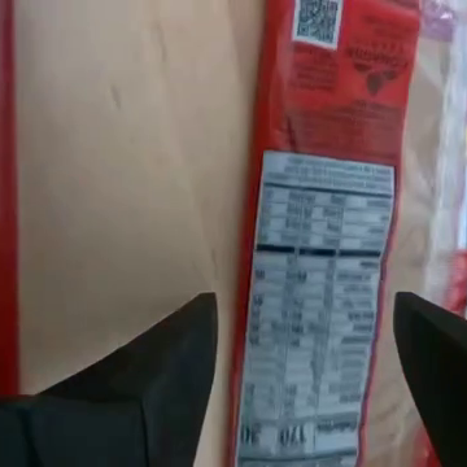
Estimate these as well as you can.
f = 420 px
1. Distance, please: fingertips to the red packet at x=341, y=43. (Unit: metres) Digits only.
0.070
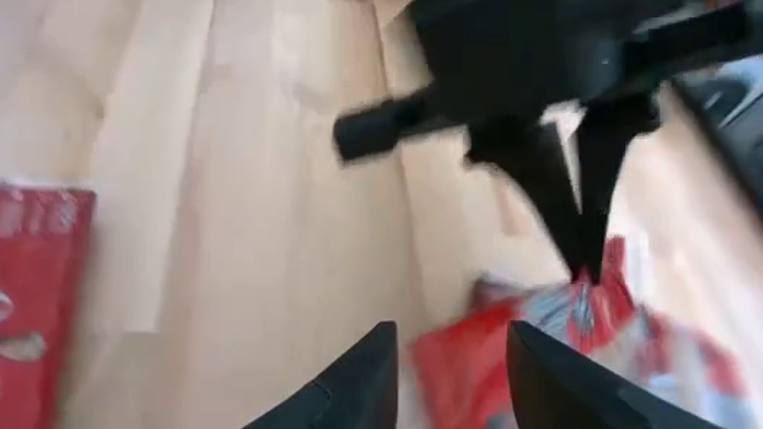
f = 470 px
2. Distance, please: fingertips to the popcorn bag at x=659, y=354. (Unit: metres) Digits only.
0.247
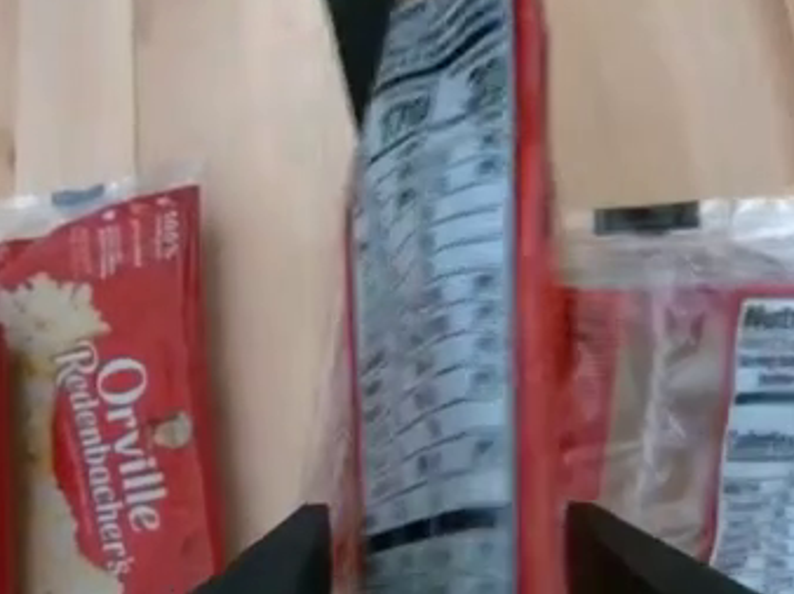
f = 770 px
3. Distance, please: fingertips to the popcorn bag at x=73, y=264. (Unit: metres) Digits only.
0.185
